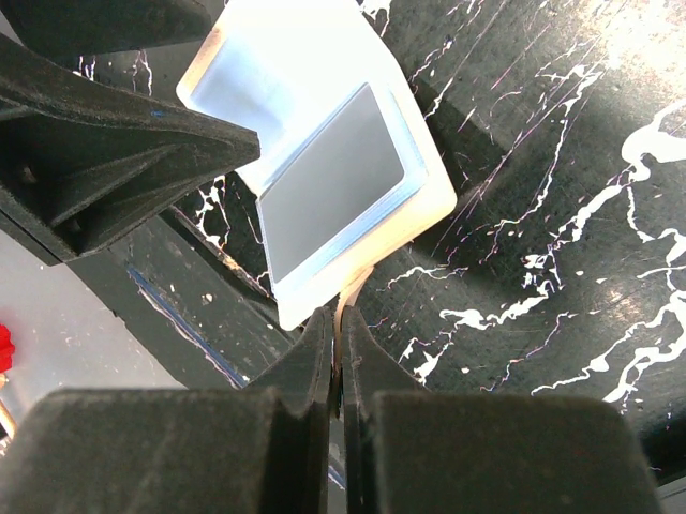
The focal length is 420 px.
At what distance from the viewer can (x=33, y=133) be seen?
0.375 feet

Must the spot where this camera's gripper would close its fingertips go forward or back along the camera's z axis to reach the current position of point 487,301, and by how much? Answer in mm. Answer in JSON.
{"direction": "forward", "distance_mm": 48}

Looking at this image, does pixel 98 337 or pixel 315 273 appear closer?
pixel 315 273

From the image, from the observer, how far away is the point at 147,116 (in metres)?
0.126

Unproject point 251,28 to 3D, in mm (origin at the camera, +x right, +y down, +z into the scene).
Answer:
(-44, -111, 198)

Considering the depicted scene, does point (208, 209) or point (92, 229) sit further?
point (208, 209)

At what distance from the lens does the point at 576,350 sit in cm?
18.4

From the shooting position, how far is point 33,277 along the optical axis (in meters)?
0.400

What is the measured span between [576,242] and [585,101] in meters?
0.055

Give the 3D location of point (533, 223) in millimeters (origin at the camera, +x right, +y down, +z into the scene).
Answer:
(80, -16, 176)

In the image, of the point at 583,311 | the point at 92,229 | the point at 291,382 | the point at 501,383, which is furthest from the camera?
the point at 501,383

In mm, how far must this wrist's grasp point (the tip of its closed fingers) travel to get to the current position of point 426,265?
72

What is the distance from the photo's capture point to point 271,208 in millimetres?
208

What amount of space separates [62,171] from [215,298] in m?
0.168

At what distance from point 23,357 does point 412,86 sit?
533mm

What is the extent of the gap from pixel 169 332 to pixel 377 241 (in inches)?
9.30

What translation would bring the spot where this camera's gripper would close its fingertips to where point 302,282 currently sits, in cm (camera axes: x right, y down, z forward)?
(-1.5, -1.1, 2.6)

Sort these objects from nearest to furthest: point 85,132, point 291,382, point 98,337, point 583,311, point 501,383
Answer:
point 291,382 → point 85,132 → point 583,311 → point 501,383 → point 98,337

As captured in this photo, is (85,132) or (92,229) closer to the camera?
(85,132)

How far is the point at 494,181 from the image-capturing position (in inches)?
7.00

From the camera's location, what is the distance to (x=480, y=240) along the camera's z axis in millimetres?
189

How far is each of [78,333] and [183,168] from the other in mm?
323

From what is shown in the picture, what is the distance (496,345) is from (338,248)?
0.096 m

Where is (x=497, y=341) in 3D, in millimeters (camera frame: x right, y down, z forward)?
(74, 38, 201)

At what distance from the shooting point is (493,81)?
166 mm

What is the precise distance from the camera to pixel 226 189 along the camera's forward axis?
0.817 feet

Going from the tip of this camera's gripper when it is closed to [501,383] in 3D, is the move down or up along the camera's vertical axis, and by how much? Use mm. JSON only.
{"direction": "down", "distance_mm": 41}
